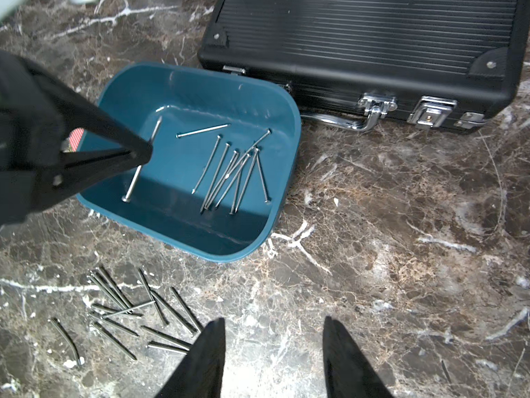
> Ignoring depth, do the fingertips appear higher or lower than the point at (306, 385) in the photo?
In the photo, the fingertips appear higher than the point at (306, 385).
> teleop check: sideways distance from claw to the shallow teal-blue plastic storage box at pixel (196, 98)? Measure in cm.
Estimate: 9.7cm to the left.
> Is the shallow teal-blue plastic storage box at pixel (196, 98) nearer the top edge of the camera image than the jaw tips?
Yes.
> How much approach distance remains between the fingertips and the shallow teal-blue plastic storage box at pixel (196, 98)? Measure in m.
Still 0.253m.
